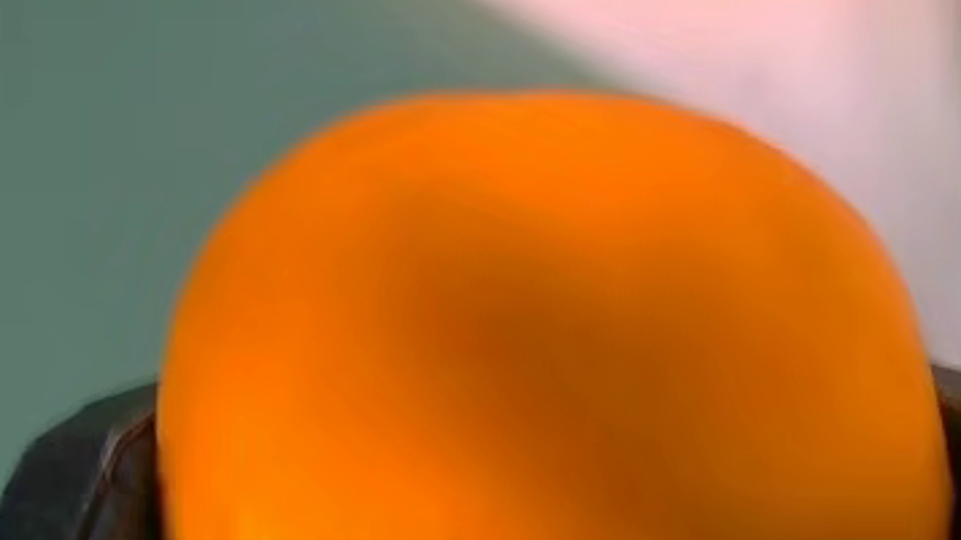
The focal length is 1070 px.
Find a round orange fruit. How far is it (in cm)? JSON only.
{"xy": [549, 487], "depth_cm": 6.7}
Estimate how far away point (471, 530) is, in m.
0.066
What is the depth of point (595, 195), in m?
0.079
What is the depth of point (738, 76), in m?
0.181
